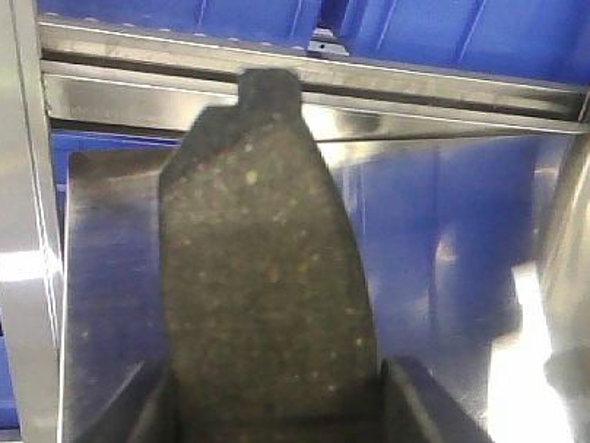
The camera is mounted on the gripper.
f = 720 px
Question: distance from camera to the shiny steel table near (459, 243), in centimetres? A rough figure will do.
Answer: around 58 cm

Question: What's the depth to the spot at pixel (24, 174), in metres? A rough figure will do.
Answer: around 0.62 m

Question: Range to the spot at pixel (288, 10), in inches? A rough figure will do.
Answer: around 30 in

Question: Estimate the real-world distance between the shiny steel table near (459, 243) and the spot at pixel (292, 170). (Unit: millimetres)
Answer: around 489 mm

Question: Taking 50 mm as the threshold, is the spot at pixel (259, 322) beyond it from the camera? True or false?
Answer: true

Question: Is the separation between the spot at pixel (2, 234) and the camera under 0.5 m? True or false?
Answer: false

